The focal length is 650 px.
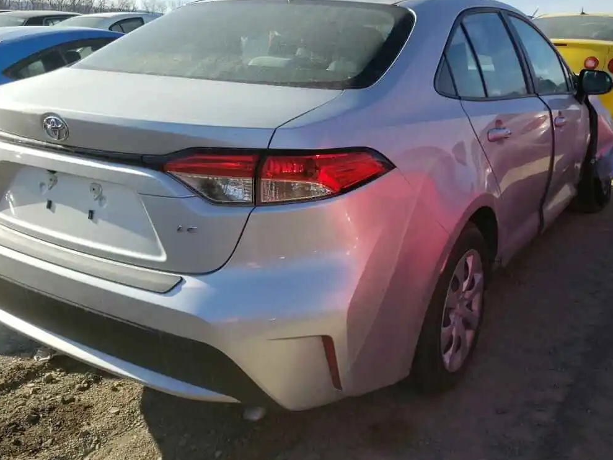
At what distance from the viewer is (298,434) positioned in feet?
8.26

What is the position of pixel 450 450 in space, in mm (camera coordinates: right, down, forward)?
(540, 823, 2425)

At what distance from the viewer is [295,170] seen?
1.82 meters

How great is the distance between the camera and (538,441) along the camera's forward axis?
2.48 m

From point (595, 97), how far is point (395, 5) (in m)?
2.81

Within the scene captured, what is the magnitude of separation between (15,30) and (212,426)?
11.6 ft

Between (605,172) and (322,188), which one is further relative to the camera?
(605,172)

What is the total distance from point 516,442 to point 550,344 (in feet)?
2.82

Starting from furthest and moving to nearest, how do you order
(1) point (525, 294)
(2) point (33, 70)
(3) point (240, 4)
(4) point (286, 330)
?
(2) point (33, 70) → (1) point (525, 294) → (3) point (240, 4) → (4) point (286, 330)

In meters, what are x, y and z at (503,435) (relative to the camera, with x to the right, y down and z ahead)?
(0.76, 0.80, 2.51)

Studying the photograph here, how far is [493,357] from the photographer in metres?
3.07

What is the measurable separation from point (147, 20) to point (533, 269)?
369 inches

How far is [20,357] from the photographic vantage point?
3016mm

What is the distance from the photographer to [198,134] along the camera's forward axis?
5.98 ft

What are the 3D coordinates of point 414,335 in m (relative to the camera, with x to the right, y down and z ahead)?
(0.38, 0.37, 2.28)

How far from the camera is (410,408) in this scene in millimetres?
2672

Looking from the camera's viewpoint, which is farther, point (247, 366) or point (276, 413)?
point (276, 413)

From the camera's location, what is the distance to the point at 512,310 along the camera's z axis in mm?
3540

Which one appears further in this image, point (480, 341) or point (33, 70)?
point (33, 70)

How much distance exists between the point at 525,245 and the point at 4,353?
8.90 ft

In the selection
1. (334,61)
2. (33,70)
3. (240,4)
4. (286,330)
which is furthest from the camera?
(33,70)

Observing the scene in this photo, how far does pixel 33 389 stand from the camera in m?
2.76

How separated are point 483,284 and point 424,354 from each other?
0.62 metres
